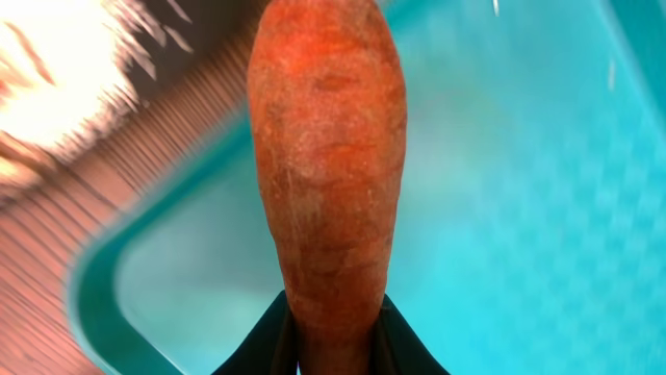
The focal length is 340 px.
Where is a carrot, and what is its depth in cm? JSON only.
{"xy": [327, 98], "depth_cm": 6.3}
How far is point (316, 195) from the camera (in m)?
0.065
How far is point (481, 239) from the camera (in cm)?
17.6
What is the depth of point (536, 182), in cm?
17.1
